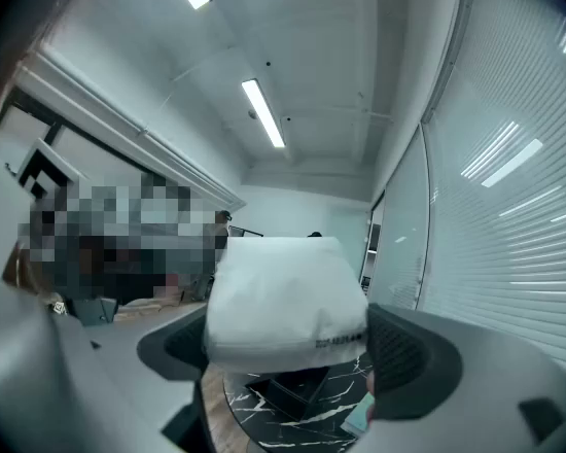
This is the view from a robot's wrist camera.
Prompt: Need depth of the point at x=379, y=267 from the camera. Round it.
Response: Somewhere near 149 centimeters.

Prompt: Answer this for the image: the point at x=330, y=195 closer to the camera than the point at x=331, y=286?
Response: No.

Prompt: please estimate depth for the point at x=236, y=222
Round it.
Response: About 369 centimeters from the camera.

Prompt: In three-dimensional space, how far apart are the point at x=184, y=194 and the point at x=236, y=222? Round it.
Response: ~133 centimeters

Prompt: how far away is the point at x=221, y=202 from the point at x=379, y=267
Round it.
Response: Estimated: 349 centimeters.

